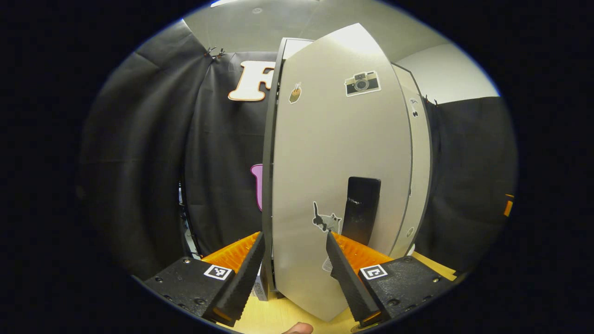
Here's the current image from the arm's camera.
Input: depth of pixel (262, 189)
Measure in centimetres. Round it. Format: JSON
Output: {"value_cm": 30}
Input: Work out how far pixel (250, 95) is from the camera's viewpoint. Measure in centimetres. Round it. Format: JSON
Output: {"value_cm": 58}
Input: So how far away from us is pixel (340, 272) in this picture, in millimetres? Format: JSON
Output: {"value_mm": 77}
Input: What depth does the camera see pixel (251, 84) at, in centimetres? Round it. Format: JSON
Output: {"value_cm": 57}
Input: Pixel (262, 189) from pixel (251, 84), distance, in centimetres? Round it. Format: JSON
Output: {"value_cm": 59}
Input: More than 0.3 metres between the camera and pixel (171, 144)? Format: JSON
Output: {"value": true}
